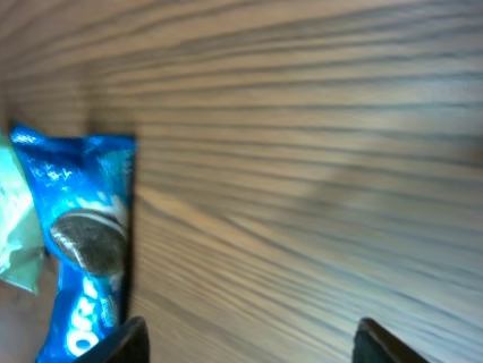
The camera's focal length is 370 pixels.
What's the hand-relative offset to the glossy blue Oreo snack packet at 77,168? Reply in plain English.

Should be 3.7 inches to the left, 0.2 inches up and 4.5 inches forward.

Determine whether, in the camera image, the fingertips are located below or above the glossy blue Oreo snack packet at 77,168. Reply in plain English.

In the camera image, the fingertips are below the glossy blue Oreo snack packet at 77,168.

